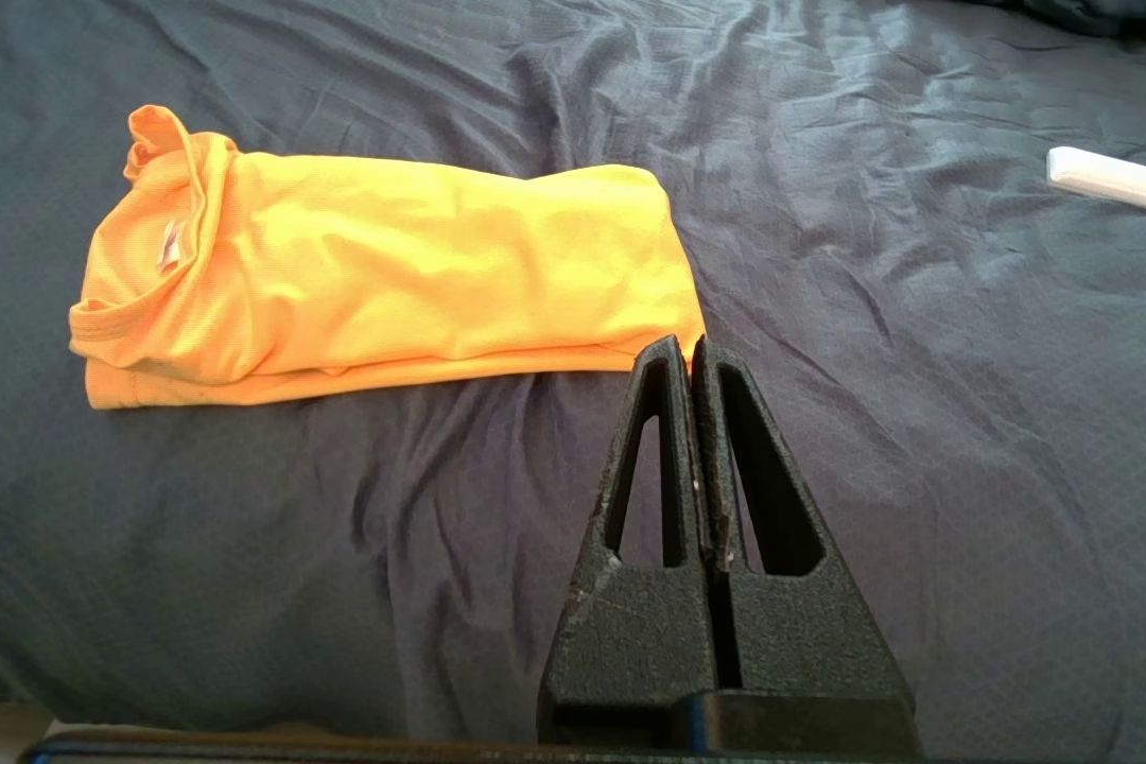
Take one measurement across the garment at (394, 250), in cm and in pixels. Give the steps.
True size ≈ 28.6 cm
Opposite edges: (87, 258), (682, 244)
Size in pixels = √((682 - 87)² + (258 - 244)²) = 595 px
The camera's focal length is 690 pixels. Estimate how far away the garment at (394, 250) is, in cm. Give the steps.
Distance = focal length · true size / size in pixels = 690 · 28.6 / 595 = 33.2 cm
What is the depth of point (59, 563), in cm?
32.1
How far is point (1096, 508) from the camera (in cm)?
32.0
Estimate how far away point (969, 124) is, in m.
0.589
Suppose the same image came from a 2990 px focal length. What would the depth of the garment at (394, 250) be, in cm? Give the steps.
Distance = focal length · true size / size in pixels = 2990 · 28.6 / 595 = 143.7 cm
